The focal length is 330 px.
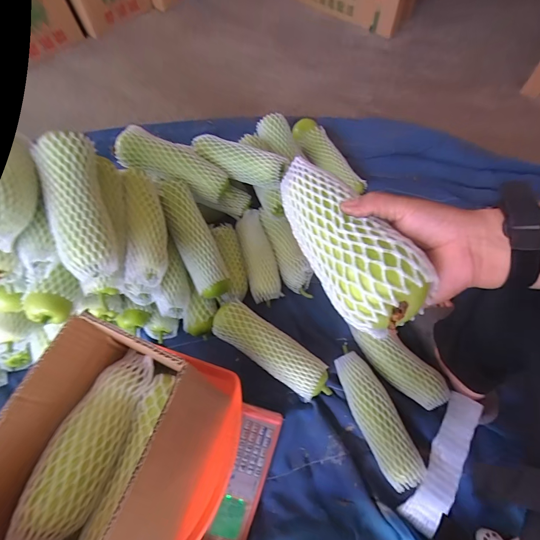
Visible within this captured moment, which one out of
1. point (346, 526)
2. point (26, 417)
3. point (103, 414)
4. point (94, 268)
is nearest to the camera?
point (26, 417)

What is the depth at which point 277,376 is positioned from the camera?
2.082 ft

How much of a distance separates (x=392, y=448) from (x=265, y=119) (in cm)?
73.3

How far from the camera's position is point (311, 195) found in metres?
0.34

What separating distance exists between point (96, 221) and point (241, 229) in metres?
0.35

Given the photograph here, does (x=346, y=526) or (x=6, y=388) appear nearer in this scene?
(x=346, y=526)

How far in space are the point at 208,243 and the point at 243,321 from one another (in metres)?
0.17

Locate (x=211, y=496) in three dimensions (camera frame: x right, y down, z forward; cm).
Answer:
(-9.0, 34.7, 50.8)

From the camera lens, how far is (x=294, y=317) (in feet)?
2.40

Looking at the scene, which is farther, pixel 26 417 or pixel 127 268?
pixel 127 268

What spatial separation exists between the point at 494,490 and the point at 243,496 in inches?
16.02

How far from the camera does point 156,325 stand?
0.69 m

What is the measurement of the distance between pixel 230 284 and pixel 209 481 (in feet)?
1.15

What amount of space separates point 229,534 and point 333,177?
0.56m

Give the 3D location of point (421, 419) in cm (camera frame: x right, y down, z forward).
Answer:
(27.3, 26.8, 59.7)

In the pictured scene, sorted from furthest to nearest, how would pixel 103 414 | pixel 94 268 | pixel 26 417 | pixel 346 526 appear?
pixel 346 526
pixel 94 268
pixel 103 414
pixel 26 417

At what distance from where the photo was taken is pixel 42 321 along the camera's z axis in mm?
529

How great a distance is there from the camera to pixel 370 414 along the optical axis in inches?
22.83

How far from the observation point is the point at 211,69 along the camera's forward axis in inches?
41.61

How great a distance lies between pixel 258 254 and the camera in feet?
2.46

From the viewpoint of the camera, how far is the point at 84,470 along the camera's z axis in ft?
1.18

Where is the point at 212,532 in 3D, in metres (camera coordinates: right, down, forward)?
(-0.091, 0.413, 0.522)

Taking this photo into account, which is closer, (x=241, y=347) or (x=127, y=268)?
(x=127, y=268)
